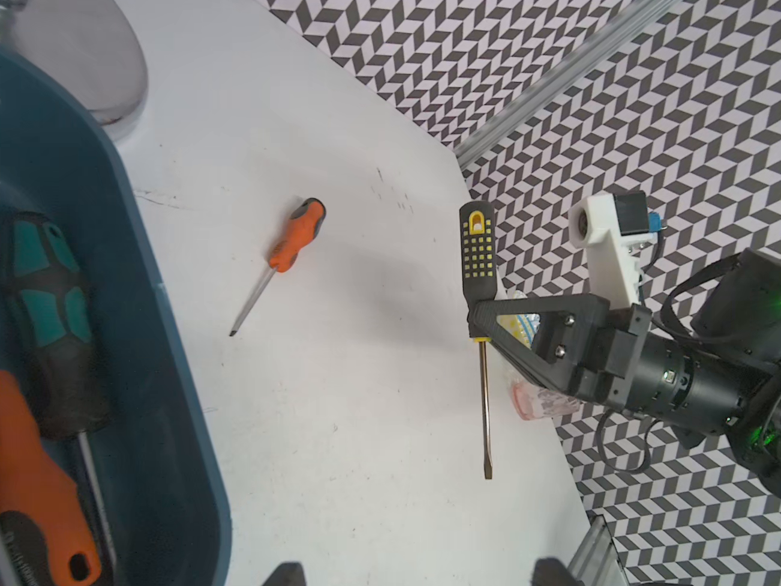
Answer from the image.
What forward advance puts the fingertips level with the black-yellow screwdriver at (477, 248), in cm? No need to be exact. 23
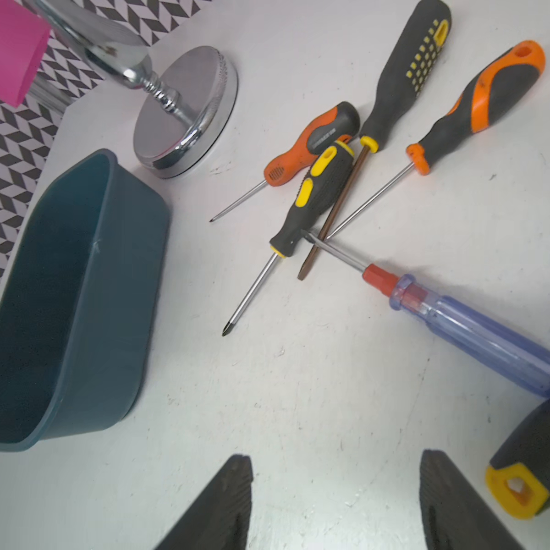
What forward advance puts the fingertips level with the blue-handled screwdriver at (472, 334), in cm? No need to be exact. 5
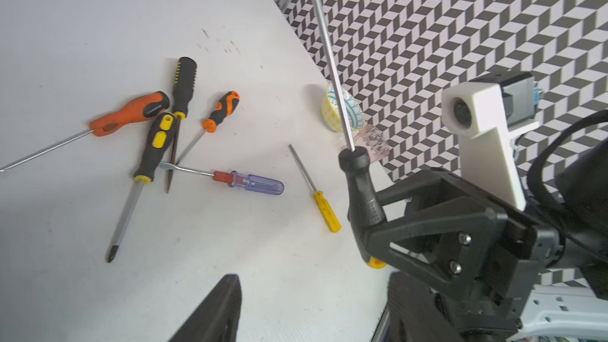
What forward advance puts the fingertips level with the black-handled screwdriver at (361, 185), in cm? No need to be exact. 8
